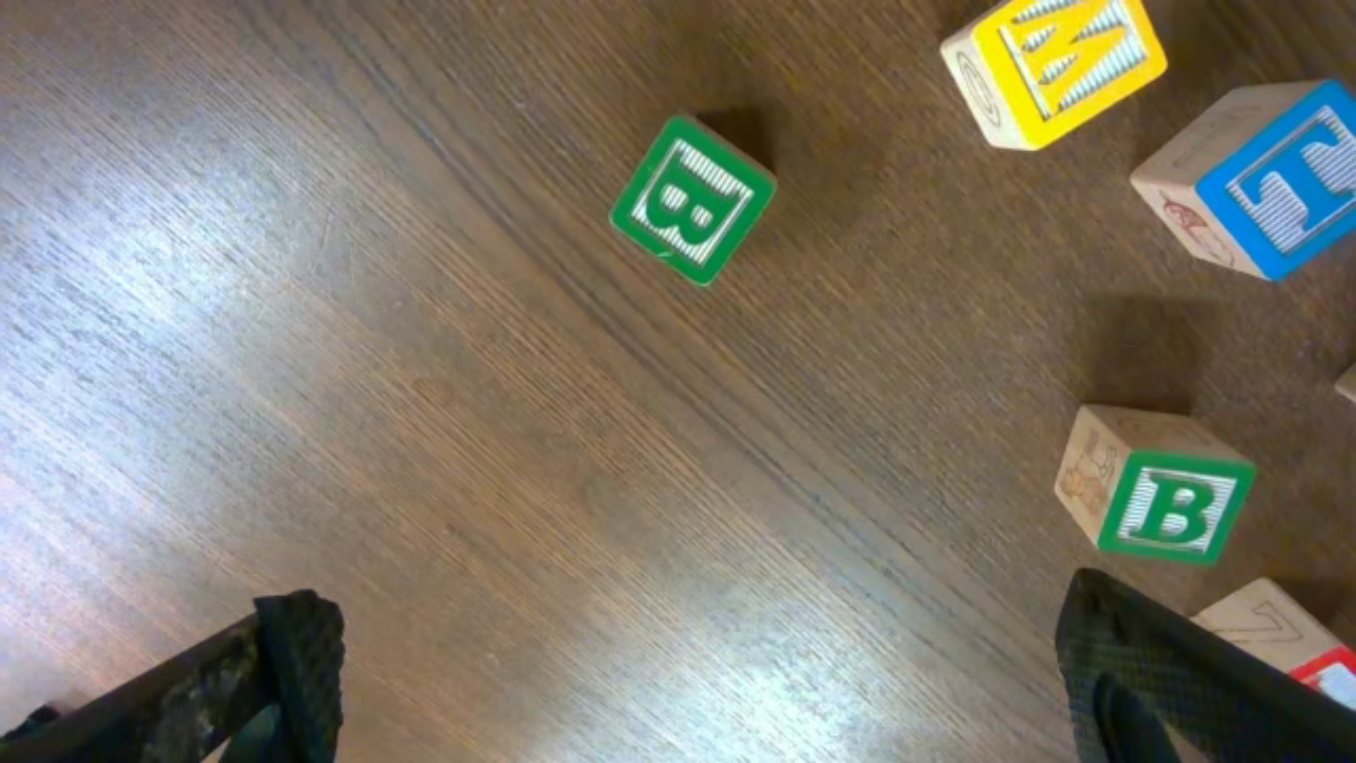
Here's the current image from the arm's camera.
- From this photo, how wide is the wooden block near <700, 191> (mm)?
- Something like 29 mm.
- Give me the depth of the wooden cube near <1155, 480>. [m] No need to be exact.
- Depth: 0.17 m.
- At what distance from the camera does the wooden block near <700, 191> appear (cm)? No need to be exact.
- I'd say 16 cm.
